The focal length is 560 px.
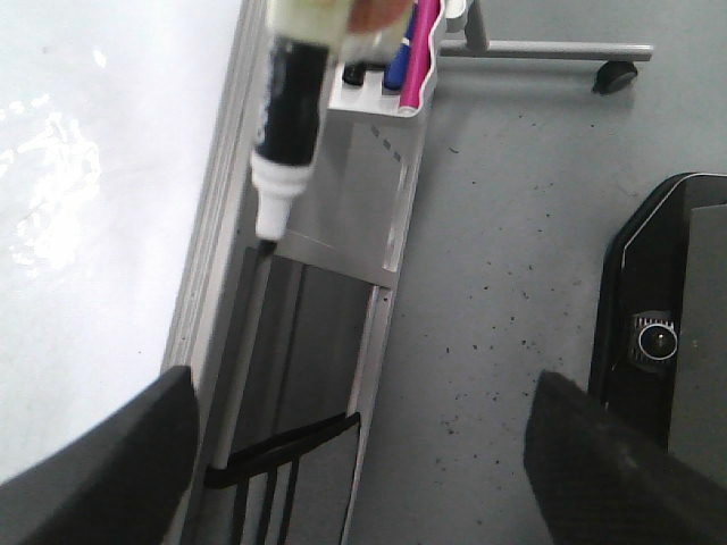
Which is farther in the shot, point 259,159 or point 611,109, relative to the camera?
point 611,109

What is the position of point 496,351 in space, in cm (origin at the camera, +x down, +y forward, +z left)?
(17.7, 97.7, -23.1)

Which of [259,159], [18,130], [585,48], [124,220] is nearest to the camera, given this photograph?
[259,159]

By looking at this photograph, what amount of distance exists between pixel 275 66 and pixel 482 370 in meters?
0.93

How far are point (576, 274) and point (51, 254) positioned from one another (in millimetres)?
886

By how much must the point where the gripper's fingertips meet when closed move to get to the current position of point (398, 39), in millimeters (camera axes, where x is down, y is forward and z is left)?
(-78, 3, -8)

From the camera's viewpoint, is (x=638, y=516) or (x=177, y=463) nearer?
(x=638, y=516)

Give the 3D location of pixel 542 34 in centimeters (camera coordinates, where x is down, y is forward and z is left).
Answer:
(-39.4, 103.5, -32.7)

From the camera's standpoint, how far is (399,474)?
3.267 feet

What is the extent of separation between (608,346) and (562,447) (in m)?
0.84

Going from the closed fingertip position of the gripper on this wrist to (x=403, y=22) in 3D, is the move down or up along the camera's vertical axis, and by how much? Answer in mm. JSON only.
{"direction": "up", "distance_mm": 81}

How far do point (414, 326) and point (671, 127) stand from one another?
554 millimetres

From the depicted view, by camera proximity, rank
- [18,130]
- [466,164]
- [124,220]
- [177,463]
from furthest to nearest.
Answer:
[466,164], [124,220], [18,130], [177,463]

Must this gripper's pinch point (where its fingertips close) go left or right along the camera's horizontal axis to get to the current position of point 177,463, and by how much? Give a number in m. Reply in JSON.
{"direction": "left", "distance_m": 0.033}

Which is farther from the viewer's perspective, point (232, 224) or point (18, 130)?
point (232, 224)

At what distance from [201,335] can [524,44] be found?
88.2 cm

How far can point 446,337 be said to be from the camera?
1.01m

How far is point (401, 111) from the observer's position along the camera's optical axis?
15.13 inches

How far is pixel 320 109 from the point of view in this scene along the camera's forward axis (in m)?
0.12

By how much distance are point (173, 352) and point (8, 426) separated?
0.208 ft

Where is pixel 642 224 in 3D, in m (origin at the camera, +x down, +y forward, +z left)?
(-0.038, 0.844, -0.416)

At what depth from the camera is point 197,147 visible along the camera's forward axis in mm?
246

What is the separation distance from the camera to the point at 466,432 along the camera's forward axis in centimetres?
97.2

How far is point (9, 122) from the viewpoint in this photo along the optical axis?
0.686 ft

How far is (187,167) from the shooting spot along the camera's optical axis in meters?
0.24

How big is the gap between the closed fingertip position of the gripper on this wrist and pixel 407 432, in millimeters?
936

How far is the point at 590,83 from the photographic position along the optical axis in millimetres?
999
